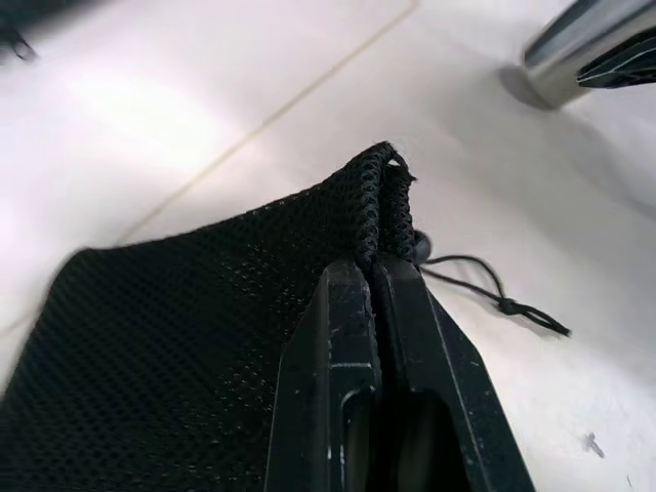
Q1. the depth at the metal cup @ (568, 51)?
A1. approximately 21.9 centimeters

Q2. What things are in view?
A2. A black mesh bag with a knotted cord, dark gripper jaws, a silvery cylindrical object, another dark object near it, and a pale surface.

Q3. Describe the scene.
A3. A dark gripper is pinching the edge of a black mesh bag over a pale, shiny surface with a thin line across it. A knotted black cord sticks out beside the bag. Part of a silvery, cylindrical object shows in the upper right, with a dark object in front of it.

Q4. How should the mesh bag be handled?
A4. Grip it firmly by the thick seam and lift gently so the mesh doesn't snag or tear.

Q5. Is the spot at pixel (522, 136) in front of the spot at pixel (141, 352), as seen from the camera?
A5. no

Q6. Looking at this photo, what's the depth of the spot at pixel (19, 445)?
A6. approximately 13.1 centimeters

Q7. Depth to the spot at pixel (80, 421), please.
A7. approximately 13.3 centimeters

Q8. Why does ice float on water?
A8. Water expands as it freezes, so ice is less dense than liquid water.

